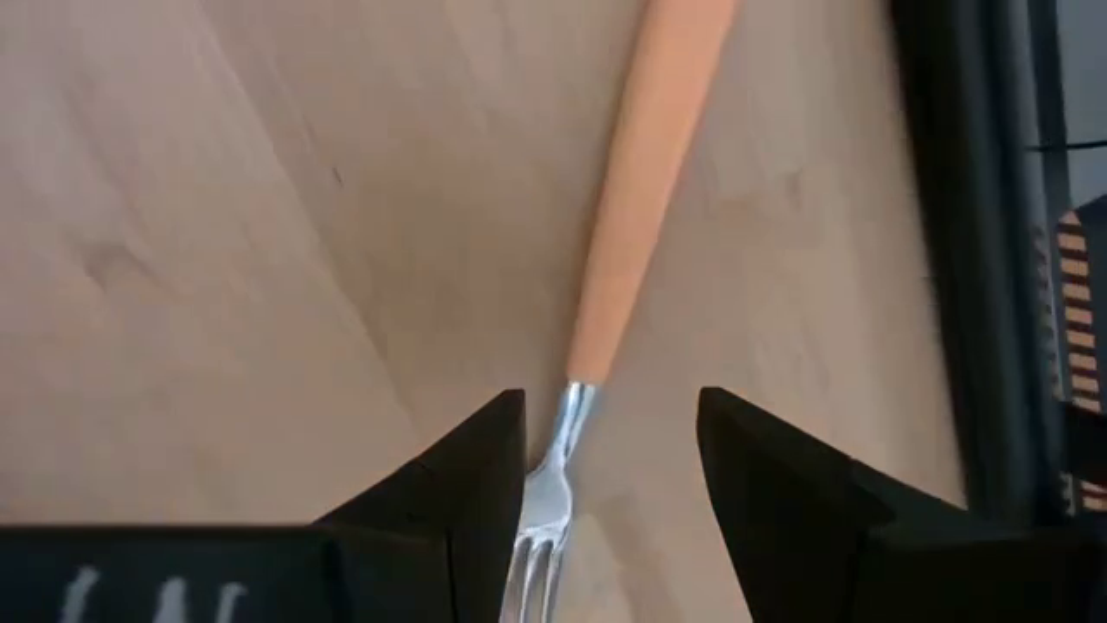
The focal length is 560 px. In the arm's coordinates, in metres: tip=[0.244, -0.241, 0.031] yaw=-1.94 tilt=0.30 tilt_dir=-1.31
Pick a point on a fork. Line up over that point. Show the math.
Fork: pixel (632, 227)
Where the gripper would land: (564, 362)
Error right in the image ≈ 0.018 m
Error up in the image ≈ 0.034 m
Image right, in the arm's axes = (cos(yaw), sin(yaw)) = (cos(-1.94), sin(-1.94)) = (-0.361, -0.933)
Image up, in the arm's axes = (-sin(yaw), cos(yaw)) = (0.933, -0.361)
Move = error right × image right + error up × image up = 0.018 × (-0.361, -0.933) + 0.034 × (0.933, -0.361) = (0.025, -0.029) m
Target = tip + move = (0.244, -0.241) + (0.025, -0.029) = (0.269, -0.270) m
Length of the move = √(0.025² + (-0.029)²) = 0.038 m
Lined up before moving (within 0.02 m)? 0.038 ≥ 0.02, so no
